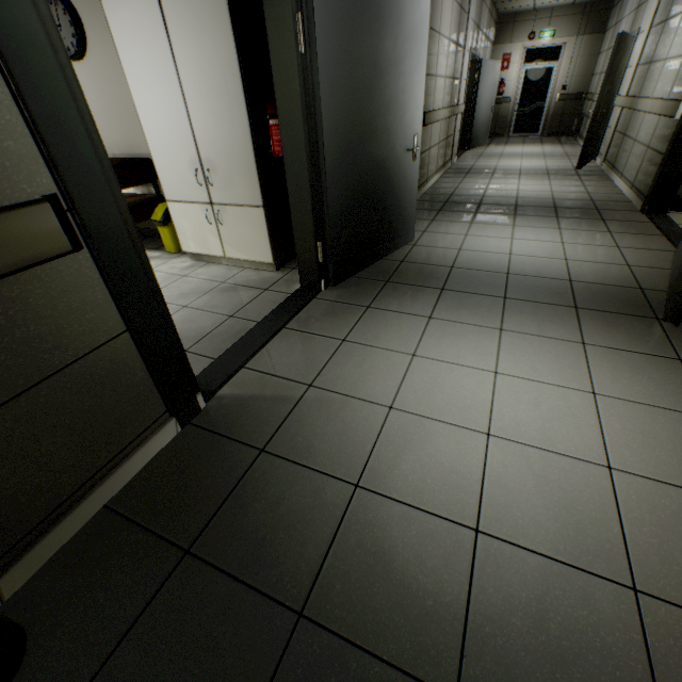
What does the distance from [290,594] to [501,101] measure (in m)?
15.0

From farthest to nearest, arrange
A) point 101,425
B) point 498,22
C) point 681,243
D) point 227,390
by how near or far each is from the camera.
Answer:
point 498,22
point 681,243
point 227,390
point 101,425

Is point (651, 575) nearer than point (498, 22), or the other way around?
point (651, 575)

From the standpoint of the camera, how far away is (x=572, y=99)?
1092cm

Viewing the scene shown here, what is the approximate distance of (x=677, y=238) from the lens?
11.7ft

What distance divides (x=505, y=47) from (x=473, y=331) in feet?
43.9

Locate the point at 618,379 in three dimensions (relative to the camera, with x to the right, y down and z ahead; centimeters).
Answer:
(159, 22, 195)

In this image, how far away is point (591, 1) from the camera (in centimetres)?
957

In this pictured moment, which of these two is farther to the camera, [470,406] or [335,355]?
[335,355]

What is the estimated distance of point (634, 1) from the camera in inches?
282

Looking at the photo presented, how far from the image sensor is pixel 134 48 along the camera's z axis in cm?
273

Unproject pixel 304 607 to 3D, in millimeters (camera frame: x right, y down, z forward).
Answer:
(-124, 898, 1147)

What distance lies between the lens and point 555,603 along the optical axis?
1.12 meters

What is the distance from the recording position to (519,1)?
906 centimetres

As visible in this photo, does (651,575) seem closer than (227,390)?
Yes

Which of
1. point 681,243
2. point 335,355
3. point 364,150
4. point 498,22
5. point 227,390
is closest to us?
point 227,390

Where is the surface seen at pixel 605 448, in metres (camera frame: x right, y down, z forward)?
(1.23, 0.50, 1.59)

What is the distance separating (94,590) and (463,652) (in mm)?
1268

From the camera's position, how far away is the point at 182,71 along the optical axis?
2678mm

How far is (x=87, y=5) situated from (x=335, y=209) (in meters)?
3.30

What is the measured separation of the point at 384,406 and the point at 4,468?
1.55m

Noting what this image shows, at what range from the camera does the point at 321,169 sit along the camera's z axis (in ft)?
8.27

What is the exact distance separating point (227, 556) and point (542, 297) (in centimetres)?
279
